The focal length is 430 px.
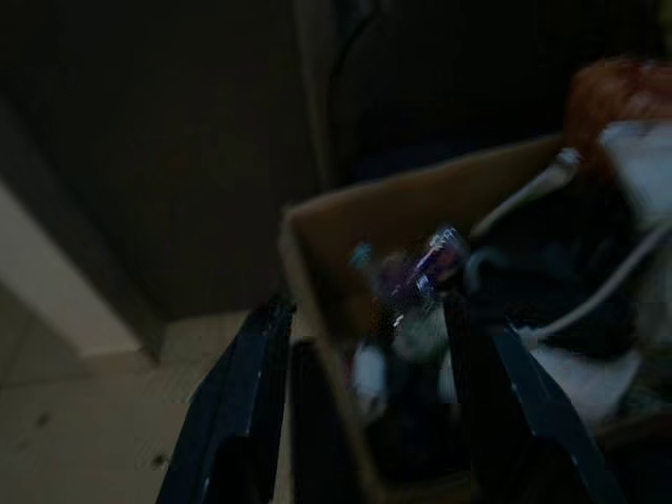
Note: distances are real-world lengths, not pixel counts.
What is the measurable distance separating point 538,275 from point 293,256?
256 millimetres

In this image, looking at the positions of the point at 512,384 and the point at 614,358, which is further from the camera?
the point at 614,358

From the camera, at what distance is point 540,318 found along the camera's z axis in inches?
15.03

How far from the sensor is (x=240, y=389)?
0.07 metres

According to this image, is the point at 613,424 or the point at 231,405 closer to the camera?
the point at 231,405

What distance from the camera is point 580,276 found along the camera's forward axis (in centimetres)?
41.9

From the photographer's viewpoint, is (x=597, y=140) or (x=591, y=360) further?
(x=597, y=140)

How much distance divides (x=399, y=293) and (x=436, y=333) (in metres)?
0.08

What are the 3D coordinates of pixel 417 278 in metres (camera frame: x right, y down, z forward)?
(0.085, 0.029, 0.472)

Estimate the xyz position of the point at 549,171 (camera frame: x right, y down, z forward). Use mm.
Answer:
(232, -89, 472)

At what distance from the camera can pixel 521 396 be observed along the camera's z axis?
72mm

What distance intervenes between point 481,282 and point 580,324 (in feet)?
0.35

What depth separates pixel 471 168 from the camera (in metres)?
0.50

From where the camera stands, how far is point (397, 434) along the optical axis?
1.205ft

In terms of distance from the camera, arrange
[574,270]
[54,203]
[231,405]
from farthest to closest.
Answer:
1. [54,203]
2. [574,270]
3. [231,405]

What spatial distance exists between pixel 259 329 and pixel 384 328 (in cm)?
40.9

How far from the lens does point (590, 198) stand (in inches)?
17.38

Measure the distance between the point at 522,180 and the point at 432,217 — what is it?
0.12m

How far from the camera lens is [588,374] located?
0.33 metres

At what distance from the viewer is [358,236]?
20.14 inches

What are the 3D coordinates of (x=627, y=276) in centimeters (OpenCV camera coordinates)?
(26.7, 2.3, 39.6)

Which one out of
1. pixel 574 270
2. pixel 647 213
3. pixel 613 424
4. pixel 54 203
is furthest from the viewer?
pixel 54 203

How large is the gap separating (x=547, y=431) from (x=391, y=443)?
1.076 ft
